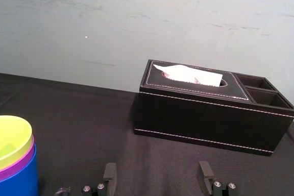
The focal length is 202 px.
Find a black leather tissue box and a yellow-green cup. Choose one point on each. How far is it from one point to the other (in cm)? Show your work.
Black leather tissue box: pixel (211, 108), depth ≈ 30.8 cm
Yellow-green cup: pixel (2, 136), depth ≈ 19.8 cm
Difference across the image ≈ 24.6 cm
Depth difference = 30.8 − 19.8 = 11.0 cm
Total distance = √(difference across the image² + depth difference²) = √(24.6² + 11.0²) = 26.9 cm
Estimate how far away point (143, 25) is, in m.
0.645
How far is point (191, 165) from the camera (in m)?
0.307
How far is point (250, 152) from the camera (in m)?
0.344
